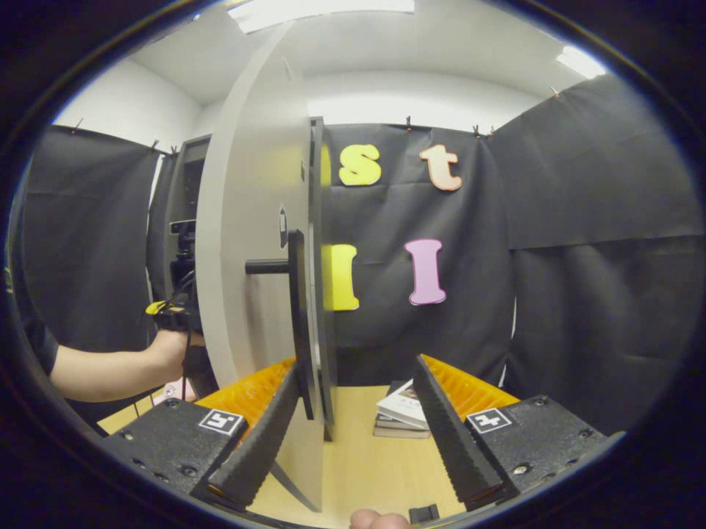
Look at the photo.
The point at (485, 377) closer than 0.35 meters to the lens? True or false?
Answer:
false
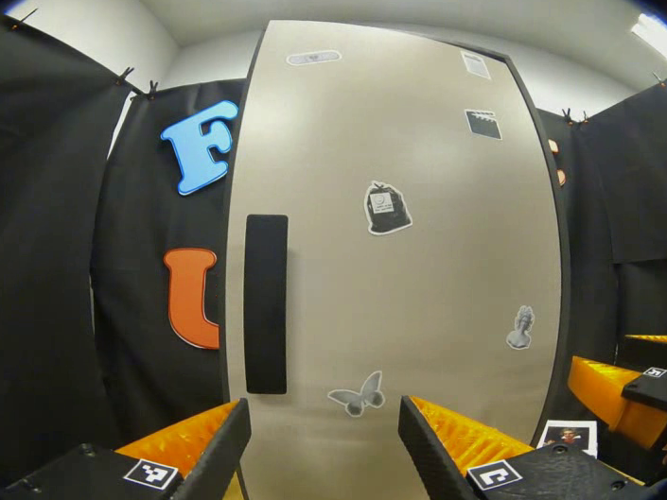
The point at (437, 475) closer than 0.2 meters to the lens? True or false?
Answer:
true
